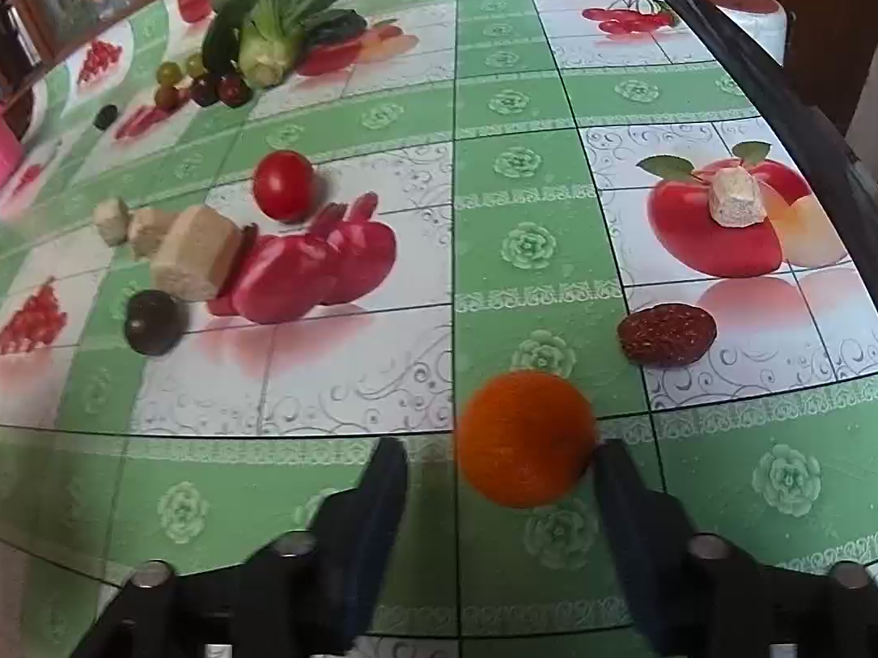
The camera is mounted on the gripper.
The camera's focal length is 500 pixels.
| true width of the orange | 3.2 cm |
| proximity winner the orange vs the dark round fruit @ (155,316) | the orange |
